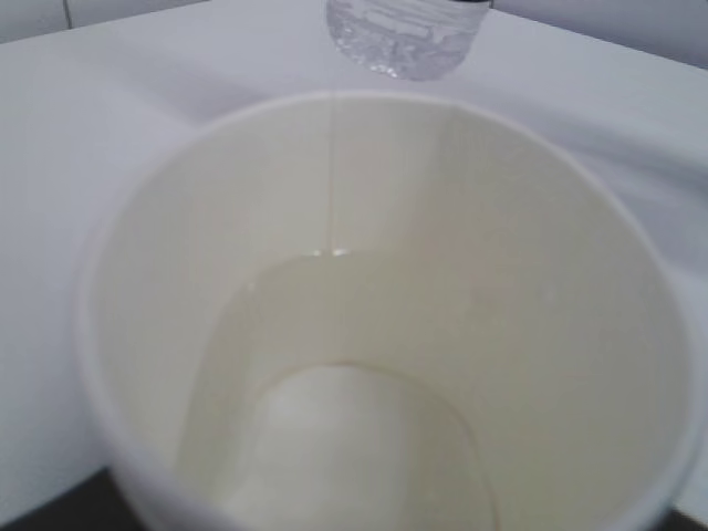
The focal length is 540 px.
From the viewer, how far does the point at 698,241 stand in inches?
10.37

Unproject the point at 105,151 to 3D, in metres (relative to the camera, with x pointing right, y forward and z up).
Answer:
(-0.123, 0.272, 0.048)

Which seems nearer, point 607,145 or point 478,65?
point 607,145

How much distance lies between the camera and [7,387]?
0.159 m

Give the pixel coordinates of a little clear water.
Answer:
(355, 444)

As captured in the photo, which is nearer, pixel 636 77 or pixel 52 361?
pixel 52 361

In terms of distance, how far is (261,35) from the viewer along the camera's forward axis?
17.53 inches

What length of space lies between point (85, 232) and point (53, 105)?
0.126 metres

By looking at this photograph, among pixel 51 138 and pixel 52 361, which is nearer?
pixel 52 361

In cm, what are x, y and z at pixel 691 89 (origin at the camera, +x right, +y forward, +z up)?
(28.3, 45.9, 13.3)

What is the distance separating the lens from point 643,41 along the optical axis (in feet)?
1.813

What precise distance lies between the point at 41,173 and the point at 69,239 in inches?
2.16

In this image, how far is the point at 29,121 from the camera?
287 mm

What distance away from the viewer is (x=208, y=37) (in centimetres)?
42.7

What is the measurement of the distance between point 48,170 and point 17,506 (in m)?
0.164

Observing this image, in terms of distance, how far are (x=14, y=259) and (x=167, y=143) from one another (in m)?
0.105

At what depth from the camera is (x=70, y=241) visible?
0.701ft

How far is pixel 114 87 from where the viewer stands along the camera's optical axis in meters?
0.332
